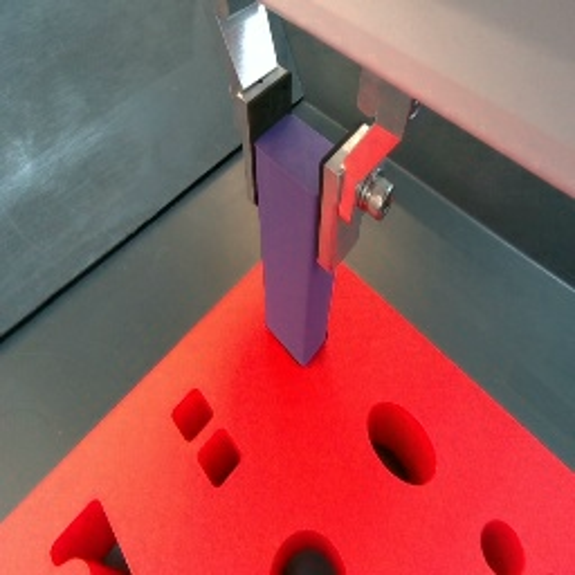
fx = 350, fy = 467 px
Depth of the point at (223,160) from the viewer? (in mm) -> Approximately 361 mm.
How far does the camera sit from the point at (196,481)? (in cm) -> Maybe 17.7 cm.
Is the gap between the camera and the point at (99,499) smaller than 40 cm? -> yes
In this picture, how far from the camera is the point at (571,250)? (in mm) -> Roughly 262 mm from the viewpoint.
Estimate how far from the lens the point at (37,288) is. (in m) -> Depth: 0.290 m.
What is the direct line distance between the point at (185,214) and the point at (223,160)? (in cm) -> 6.2 cm
